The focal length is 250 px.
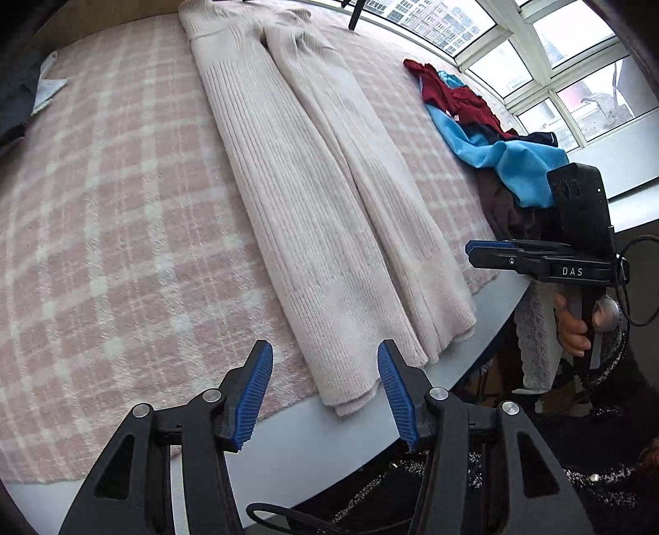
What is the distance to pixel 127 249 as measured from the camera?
0.381ft

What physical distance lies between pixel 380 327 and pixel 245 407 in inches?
4.64

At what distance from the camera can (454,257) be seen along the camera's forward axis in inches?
9.04

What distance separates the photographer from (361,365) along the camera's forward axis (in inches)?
6.23

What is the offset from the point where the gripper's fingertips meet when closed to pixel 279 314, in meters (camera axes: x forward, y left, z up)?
(0.023, 0.029, 0.013)

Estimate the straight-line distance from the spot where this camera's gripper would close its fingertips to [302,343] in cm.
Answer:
2.6

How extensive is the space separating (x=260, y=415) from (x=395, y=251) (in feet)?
0.518

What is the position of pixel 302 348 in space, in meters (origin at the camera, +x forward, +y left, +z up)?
(0.151, 0.015, -0.043)

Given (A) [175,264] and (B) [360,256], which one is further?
(B) [360,256]

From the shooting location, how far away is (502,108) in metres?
0.806

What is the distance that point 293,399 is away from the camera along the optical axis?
0.145 meters

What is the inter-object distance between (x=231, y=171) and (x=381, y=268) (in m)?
0.129

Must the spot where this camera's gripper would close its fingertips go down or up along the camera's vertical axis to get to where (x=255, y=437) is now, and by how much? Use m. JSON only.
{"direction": "down", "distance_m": 0.062}

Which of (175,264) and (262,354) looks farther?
(175,264)

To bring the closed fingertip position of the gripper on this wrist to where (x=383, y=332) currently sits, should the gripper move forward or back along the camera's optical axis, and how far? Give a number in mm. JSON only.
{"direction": "forward", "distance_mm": 42}

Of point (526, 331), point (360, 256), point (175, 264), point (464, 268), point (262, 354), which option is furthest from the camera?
point (526, 331)

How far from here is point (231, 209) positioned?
0.152 m

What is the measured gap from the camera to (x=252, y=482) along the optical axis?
4.65 inches

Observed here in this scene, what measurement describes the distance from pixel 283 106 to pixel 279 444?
0.262 m

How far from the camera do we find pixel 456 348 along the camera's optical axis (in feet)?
0.744

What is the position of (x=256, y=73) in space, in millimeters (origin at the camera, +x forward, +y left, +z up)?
(184, 71, 207)

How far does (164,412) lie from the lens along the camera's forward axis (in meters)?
0.066

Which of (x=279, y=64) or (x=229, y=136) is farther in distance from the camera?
(x=279, y=64)

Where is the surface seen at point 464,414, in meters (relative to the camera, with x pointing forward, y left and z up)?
(0.062, -0.043, -0.042)

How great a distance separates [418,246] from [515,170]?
0.238m

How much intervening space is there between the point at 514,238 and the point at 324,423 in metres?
0.372

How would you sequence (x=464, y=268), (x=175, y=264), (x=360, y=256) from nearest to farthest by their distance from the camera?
1. (x=175, y=264)
2. (x=360, y=256)
3. (x=464, y=268)
